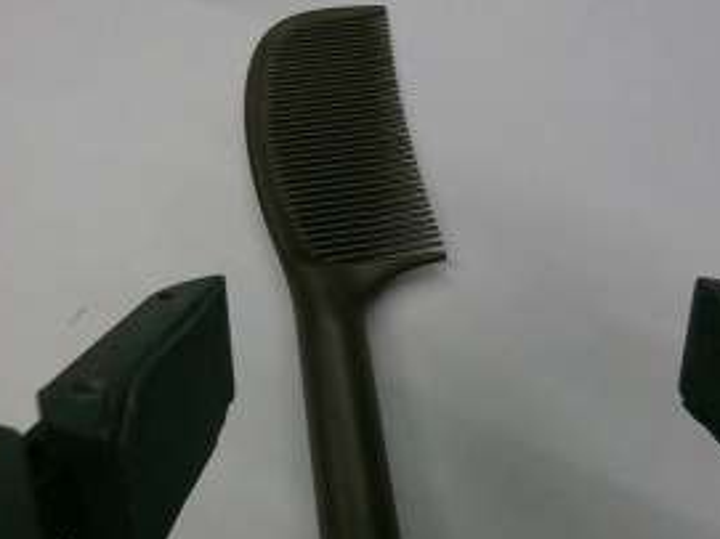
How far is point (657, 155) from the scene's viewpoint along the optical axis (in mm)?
174

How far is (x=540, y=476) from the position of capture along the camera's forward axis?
14.3 cm

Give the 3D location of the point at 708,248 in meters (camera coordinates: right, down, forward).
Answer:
(0.102, -0.006, 0.160)

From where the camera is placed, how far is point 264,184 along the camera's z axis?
0.180 meters

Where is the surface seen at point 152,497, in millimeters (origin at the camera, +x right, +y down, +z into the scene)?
(-25, 27, 71)

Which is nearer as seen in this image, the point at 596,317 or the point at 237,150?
the point at 596,317

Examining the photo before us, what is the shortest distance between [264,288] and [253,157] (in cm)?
4.3

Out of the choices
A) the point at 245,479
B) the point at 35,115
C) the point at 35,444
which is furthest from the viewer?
the point at 35,115

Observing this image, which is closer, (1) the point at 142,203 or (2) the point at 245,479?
(2) the point at 245,479

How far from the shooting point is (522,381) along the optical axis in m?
0.152

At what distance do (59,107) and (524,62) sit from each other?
159 mm

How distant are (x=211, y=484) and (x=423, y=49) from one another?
15.2 cm

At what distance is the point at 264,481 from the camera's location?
150 mm

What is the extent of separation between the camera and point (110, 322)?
6.76 inches

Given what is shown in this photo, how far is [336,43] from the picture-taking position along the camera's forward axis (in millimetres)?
202

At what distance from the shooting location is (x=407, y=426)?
0.497 feet

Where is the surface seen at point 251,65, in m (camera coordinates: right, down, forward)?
(-0.037, -0.070, 0.202)

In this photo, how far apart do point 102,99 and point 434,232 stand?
0.124 metres

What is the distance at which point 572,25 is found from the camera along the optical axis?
7.73 inches

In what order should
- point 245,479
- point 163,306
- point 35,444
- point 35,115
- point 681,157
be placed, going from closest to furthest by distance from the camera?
point 35,444, point 163,306, point 245,479, point 681,157, point 35,115

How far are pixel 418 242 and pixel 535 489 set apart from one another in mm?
74

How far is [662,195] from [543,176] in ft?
0.119

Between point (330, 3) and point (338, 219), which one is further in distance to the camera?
point (330, 3)
